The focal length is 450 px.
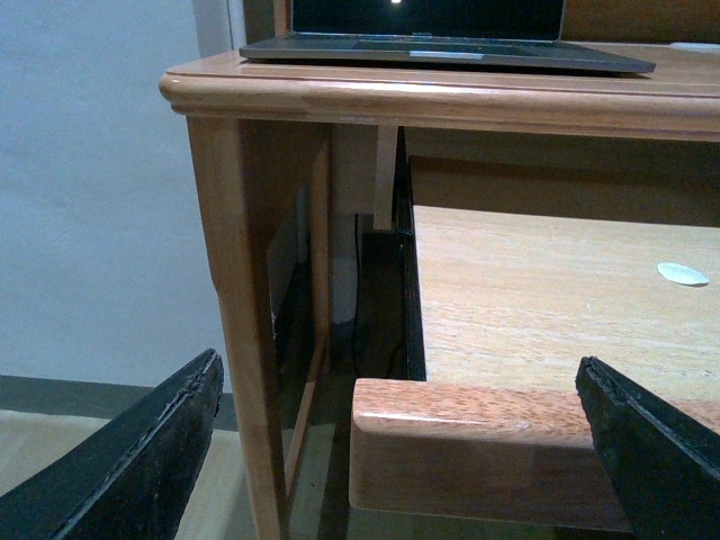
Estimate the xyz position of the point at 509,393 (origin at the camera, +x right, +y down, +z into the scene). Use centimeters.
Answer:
(4.9, 3.8, 14.5)

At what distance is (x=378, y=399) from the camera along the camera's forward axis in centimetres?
14.2

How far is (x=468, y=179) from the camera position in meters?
0.36

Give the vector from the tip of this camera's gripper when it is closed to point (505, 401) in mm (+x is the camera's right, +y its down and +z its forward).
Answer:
(38, 18, 41)

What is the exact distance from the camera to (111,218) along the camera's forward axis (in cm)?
67.7

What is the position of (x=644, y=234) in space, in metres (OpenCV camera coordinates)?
(0.187, -0.028, 0.292)

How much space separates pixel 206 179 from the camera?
1.075 feet

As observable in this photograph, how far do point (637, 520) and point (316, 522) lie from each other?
2.618 ft

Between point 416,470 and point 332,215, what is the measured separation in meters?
0.78

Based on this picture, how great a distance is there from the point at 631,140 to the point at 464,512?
0.37m

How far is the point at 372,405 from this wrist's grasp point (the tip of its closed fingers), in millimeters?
43

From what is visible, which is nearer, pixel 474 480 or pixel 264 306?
pixel 474 480

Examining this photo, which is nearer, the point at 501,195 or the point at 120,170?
the point at 501,195

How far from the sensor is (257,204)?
0.36 meters

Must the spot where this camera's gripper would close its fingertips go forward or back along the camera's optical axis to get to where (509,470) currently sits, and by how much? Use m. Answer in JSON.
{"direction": "forward", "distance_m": 0.035}

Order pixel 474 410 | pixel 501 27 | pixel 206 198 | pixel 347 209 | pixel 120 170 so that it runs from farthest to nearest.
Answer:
pixel 347 209, pixel 120 170, pixel 501 27, pixel 206 198, pixel 474 410

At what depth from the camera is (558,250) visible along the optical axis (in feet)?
0.89

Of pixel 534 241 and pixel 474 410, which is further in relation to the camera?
pixel 534 241

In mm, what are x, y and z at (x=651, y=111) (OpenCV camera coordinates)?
(176, -99, 268)

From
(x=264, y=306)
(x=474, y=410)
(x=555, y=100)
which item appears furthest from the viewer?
(x=264, y=306)

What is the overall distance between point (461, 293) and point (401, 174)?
0.14 m

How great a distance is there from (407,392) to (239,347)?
301 millimetres

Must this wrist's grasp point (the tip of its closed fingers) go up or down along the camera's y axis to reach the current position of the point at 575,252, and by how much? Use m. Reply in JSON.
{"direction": "up", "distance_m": 0.036}

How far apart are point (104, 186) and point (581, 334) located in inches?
26.37

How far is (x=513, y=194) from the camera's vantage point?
34.4cm

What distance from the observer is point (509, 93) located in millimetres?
271

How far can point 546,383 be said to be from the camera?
0.566 feet
